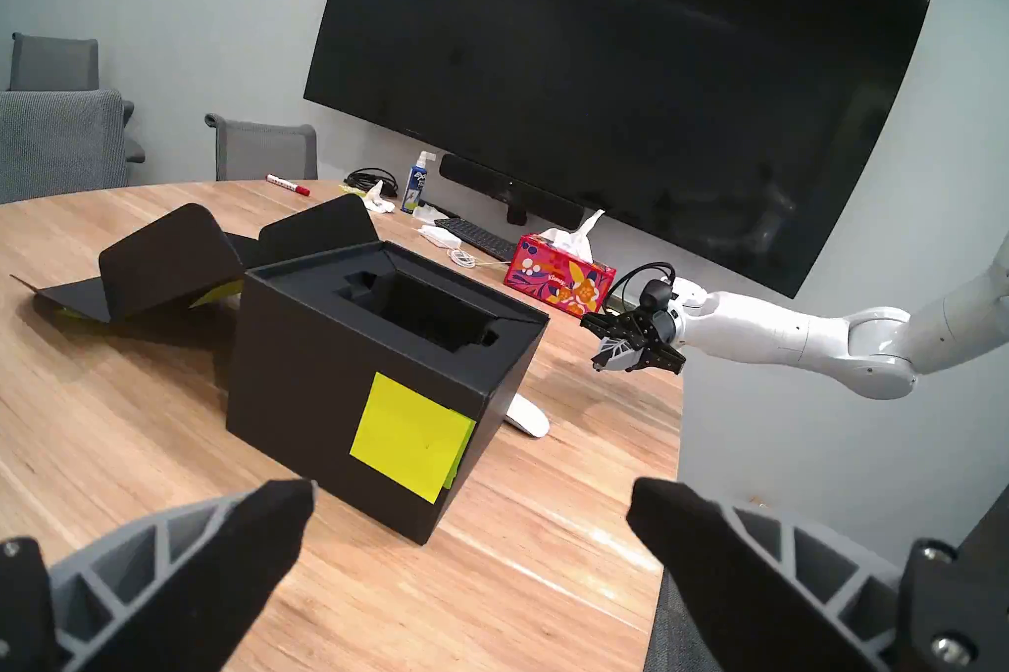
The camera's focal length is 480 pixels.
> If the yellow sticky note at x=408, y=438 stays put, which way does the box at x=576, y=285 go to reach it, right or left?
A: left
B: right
A
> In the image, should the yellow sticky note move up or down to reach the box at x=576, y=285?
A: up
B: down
A
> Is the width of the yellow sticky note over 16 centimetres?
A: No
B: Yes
A
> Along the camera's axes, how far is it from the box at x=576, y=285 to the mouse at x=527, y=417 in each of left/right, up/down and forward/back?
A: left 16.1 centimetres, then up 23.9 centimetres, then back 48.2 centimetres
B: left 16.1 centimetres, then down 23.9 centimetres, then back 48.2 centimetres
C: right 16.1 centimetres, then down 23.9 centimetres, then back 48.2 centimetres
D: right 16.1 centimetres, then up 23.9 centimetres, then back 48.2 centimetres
B
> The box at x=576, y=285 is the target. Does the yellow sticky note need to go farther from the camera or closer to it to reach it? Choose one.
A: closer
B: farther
B
